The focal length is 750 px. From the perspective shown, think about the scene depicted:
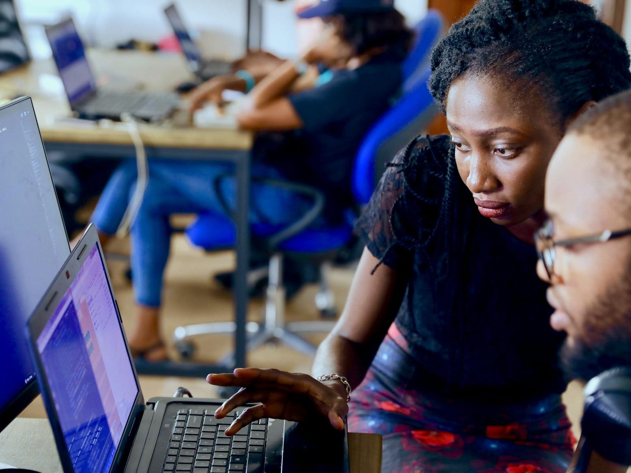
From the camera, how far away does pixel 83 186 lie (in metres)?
2.62

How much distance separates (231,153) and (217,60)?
4.79 ft

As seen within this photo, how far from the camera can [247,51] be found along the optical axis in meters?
3.33

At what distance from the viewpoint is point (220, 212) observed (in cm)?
218

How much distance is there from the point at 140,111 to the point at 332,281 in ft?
3.83

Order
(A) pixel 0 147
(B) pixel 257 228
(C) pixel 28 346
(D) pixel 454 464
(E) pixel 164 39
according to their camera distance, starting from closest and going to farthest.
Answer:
(C) pixel 28 346, (A) pixel 0 147, (D) pixel 454 464, (B) pixel 257 228, (E) pixel 164 39

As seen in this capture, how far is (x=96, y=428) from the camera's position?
2.45ft

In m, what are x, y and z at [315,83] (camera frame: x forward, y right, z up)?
(2.58, 0.00, 0.52)

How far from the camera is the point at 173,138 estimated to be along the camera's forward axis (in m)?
2.03

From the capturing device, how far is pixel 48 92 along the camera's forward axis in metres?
2.49

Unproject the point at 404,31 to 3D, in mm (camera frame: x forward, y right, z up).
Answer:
(2222, 262, 605)

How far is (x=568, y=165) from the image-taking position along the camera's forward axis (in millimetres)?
651

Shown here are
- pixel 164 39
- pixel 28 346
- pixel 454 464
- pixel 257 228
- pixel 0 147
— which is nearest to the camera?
pixel 28 346

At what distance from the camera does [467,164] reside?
0.98m

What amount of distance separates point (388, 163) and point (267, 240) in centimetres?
98

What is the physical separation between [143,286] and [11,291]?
4.95 feet

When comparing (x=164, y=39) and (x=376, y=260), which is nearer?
(x=376, y=260)

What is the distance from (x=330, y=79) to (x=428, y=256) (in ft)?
3.77

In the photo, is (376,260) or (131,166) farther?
(131,166)

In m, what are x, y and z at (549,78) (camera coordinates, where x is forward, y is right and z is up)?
(0.93, 0.29, 0.19)

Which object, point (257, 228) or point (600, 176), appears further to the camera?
point (257, 228)

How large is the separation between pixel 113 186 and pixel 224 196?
37cm

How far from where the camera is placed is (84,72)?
2.40 meters
